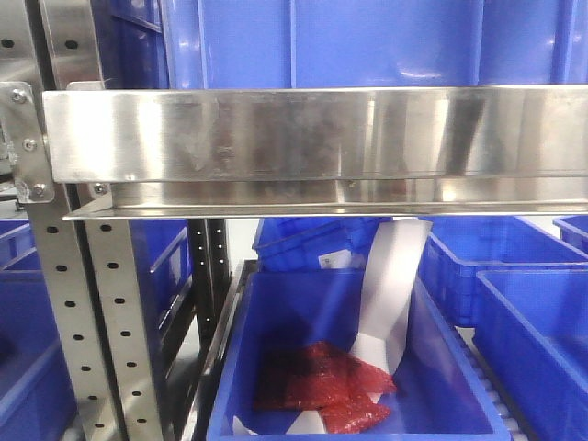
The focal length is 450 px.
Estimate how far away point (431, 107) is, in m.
0.340
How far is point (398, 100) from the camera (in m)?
0.338
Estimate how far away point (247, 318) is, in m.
0.805
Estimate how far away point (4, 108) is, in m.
0.461
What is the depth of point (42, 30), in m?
0.442
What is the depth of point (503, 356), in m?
0.860
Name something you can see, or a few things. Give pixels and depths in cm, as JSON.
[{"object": "blue bin", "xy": [31, 359], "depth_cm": 98.8}, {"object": "steel perforated upright post", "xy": [119, 288], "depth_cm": 55.1}, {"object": "blue bin", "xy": [531, 330], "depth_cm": 75.5}]
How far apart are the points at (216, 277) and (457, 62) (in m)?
1.090
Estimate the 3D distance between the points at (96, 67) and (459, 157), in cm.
35.8
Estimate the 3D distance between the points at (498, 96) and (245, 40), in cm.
19.4
